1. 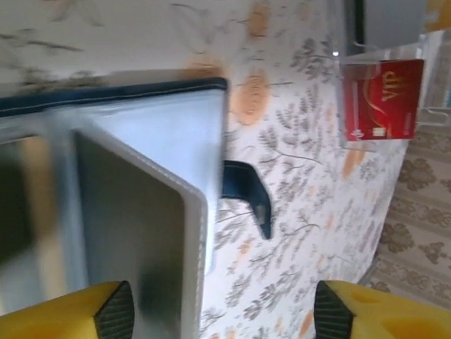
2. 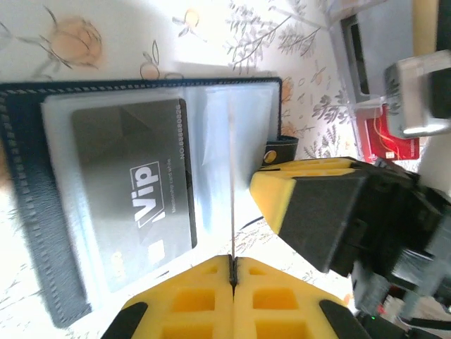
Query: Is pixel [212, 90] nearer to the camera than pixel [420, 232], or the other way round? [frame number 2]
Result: pixel [420, 232]
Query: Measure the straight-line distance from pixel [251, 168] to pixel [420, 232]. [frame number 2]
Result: about 96 mm
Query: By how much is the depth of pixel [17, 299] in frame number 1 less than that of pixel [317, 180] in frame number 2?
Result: 45 mm
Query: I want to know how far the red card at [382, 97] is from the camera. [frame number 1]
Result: about 284 mm
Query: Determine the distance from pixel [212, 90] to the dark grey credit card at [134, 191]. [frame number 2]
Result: about 70 mm
